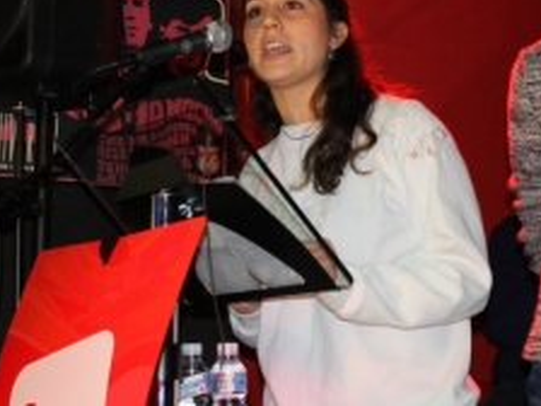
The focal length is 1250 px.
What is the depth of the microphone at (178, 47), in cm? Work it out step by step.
Edge pixels: (134, 64), (232, 28)
True size across the line of sight ≈ 16.9 cm
Apparent size = √((232 - 134)² + (64 - 28)²) = 104 px
Distance from the camera = focal length · true size / apparent size = 1250 · 16.9 / 104 = 203.1 cm
